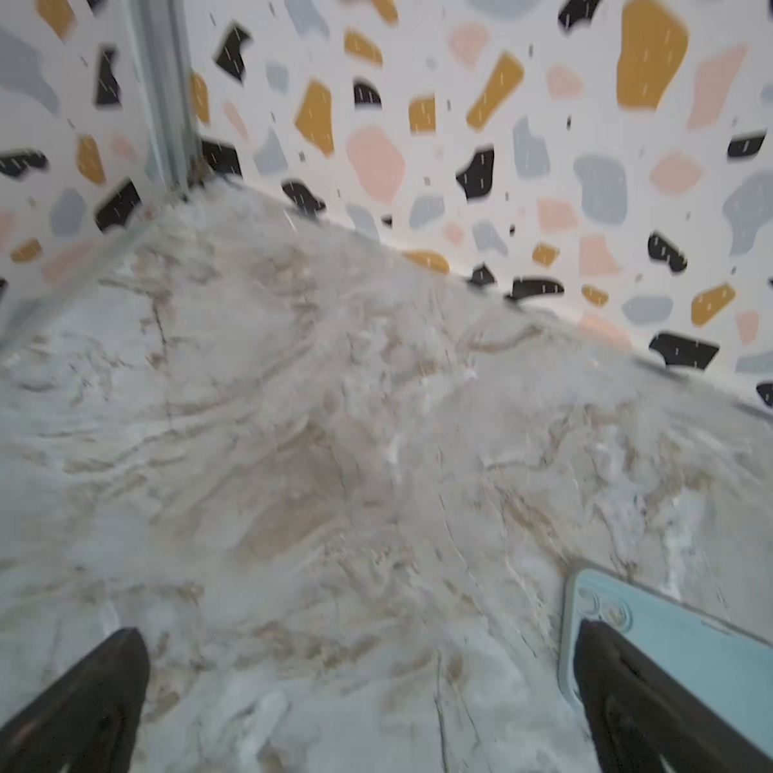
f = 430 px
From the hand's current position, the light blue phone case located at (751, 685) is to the right.
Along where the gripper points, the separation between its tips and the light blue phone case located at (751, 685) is 97 millimeters.
